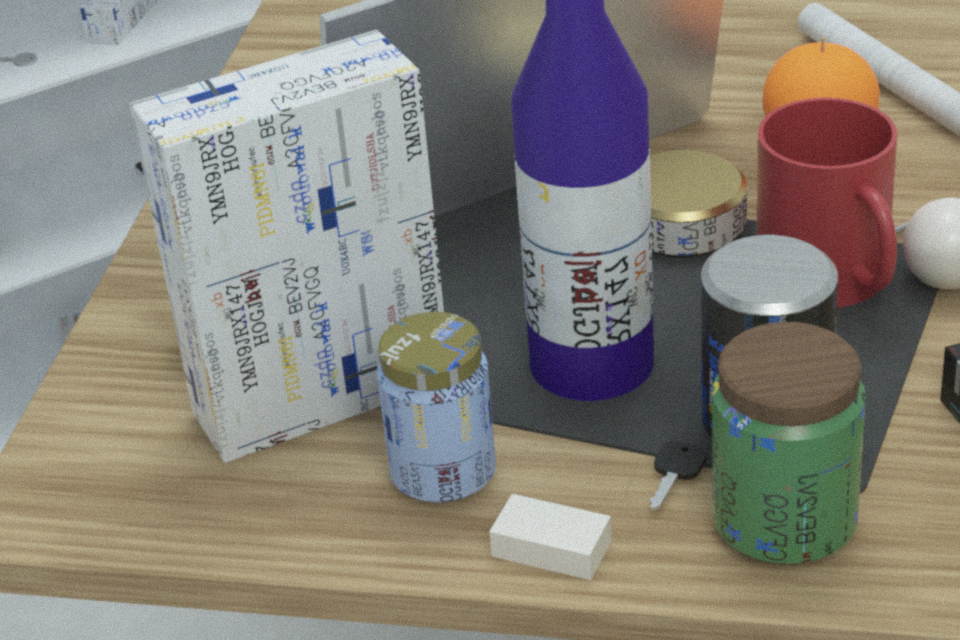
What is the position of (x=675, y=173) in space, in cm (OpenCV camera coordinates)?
(12.9, -9.7, 128.6)

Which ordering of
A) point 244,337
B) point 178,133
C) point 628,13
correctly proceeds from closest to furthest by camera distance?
point 178,133
point 244,337
point 628,13

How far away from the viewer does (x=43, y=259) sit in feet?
7.460

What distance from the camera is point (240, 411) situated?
111.7 cm

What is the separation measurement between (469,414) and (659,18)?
1.258 ft

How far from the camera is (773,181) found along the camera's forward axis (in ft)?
3.871

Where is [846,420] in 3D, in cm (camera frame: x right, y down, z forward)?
(18.5, 5.1, 98.1)

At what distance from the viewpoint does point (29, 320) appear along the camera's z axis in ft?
8.419

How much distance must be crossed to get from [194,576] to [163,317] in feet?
0.815

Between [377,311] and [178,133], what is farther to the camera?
[377,311]

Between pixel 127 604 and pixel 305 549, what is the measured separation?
3.680 ft

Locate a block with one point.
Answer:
(551, 536)

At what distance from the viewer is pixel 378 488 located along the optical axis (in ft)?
3.639

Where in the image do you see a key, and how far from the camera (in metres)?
(676,467), 1.095 metres

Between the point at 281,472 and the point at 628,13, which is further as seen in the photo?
the point at 628,13

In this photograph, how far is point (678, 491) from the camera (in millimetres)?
1089

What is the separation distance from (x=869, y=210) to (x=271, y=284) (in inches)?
14.48

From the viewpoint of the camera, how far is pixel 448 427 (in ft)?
3.467

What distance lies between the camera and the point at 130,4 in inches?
86.93
